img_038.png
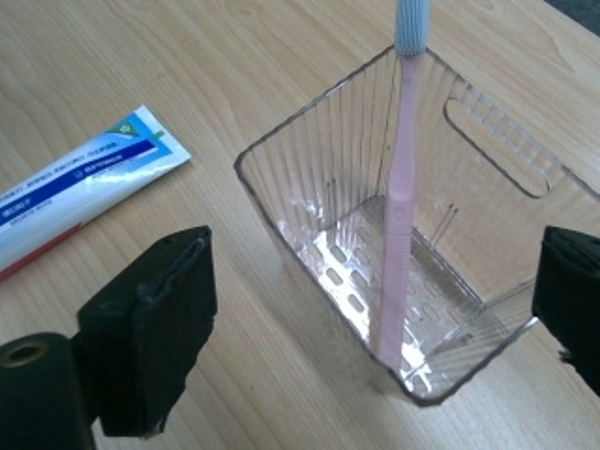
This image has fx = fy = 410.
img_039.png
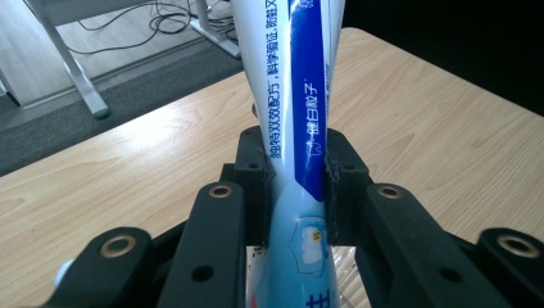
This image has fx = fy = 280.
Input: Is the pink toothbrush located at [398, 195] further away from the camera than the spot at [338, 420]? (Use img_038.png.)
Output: No
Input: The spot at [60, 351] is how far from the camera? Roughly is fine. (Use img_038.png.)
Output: 7 centimeters or so.
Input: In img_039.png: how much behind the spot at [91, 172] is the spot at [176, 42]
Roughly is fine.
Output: Roughly 127 centimeters farther from the camera.
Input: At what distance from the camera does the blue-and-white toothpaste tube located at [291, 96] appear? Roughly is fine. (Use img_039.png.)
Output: Roughly 9 centimeters from the viewpoint.
